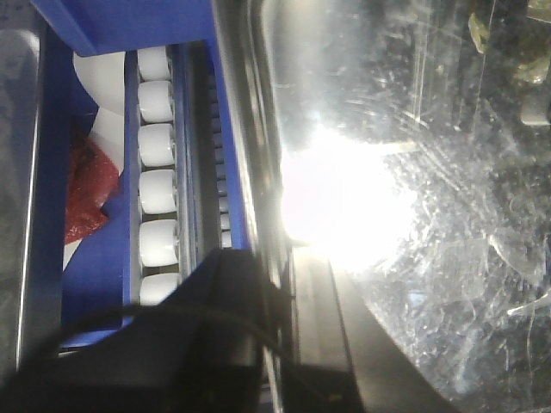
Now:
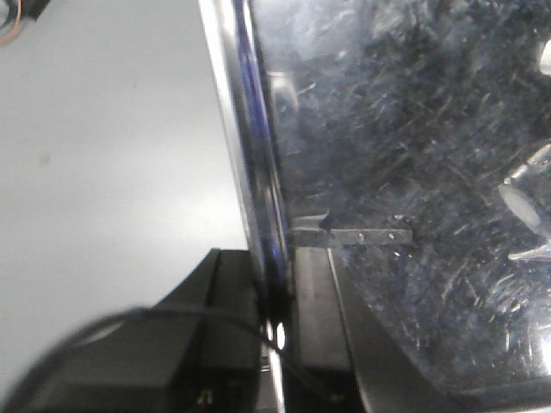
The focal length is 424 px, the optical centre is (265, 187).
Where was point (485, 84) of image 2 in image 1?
[478, 99]
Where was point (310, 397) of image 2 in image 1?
on the gripper
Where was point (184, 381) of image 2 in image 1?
on the gripper
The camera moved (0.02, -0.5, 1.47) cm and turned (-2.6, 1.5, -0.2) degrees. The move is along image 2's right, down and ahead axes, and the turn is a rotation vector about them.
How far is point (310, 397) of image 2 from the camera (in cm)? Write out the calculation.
Match in image 1: it moves with the camera, so can't triangulate
Depth by eye ≈ 7.5 cm
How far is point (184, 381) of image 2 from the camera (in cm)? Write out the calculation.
Match in image 1: it moves with the camera, so can't triangulate
Depth by eye ≈ 6.4 cm
